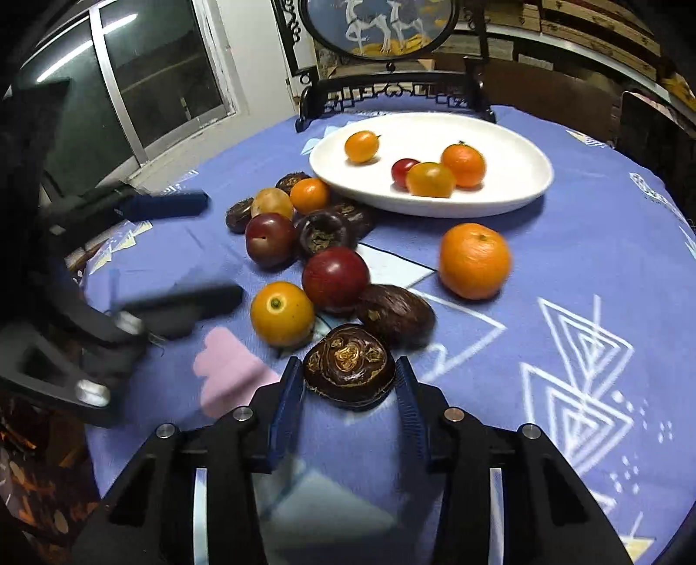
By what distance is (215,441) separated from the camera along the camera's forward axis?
0.202 feet

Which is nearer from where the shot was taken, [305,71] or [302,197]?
[302,197]

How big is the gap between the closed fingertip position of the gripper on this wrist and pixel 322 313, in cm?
4.6

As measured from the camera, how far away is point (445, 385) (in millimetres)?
123

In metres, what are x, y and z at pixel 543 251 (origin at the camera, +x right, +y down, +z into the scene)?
(0.149, -0.034, 0.164)

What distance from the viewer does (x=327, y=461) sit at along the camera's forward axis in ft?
0.350

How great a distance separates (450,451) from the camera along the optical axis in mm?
64

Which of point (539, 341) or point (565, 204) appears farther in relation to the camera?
point (565, 204)

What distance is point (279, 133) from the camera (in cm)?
46.5

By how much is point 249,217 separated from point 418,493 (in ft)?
0.794

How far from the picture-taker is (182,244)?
0.822 ft

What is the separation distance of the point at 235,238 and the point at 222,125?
1.242 m

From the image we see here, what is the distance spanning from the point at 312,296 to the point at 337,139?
0.237 meters

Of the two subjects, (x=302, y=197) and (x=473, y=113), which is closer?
(x=302, y=197)

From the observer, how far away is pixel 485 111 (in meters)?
0.366

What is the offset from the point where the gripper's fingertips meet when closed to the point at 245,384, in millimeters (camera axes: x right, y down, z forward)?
(-60, 14, 9)

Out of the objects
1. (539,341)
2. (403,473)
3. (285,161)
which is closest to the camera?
(403,473)

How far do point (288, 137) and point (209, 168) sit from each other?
15.7 centimetres

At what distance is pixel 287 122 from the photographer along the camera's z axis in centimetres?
51.6

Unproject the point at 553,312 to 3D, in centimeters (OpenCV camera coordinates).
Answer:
(12.9, 1.0, 13.3)

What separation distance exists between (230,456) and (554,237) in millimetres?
250

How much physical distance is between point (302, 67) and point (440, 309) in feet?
1.952

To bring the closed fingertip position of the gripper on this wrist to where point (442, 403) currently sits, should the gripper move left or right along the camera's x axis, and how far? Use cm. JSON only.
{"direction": "right", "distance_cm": 3.1}

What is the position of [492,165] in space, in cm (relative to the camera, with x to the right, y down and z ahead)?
(15.8, -14.4, 24.1)

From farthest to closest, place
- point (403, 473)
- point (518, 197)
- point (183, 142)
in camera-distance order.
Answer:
point (183, 142)
point (518, 197)
point (403, 473)

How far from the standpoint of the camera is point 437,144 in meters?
0.288

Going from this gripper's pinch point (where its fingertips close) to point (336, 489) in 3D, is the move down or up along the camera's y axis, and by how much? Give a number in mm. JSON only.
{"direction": "down", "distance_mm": 50}
